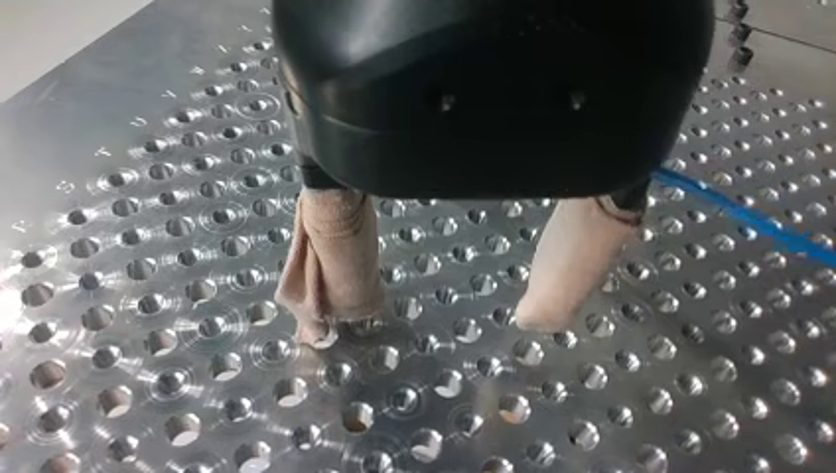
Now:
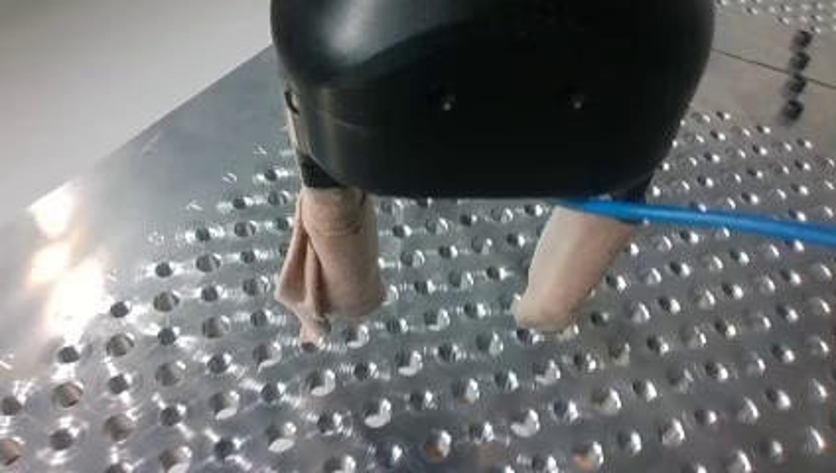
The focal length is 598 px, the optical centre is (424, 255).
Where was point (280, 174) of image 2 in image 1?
[193, 115]
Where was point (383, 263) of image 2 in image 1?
hidden
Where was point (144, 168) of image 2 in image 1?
[44, 117]
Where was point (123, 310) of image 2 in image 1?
[35, 259]
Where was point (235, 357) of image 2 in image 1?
[164, 297]
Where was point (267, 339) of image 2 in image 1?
[197, 277]
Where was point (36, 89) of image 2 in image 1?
out of view
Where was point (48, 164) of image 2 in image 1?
out of view
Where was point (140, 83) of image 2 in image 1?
[31, 33]
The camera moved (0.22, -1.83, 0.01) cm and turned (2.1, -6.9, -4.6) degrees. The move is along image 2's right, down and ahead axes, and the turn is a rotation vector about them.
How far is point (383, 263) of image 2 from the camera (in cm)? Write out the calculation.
Same point in image 1: hidden, so can't triangulate
Estimated depth ≈ 22.1 cm
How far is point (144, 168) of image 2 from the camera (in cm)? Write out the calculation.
Same point in image 1: (44, 117)
Lens distortion: small
Without the rotation = (44, 117) rotated by (-2.1, 6.9, 4.6) degrees = (151, 123)
Disparity in y = 123 − 168 = -45 px
Pixels from centre = 123 − 255 = -132 px
Depth = (focal length × move down − pixels from centre × move ahead) ÷ disparity = (598 × (-1.83) − (-132) × 0.01) ÷ (-45) = (-1094.34 − (-1.32)) ÷ (-45) = -1093.02 ÷ (-45) = 24.3 cm
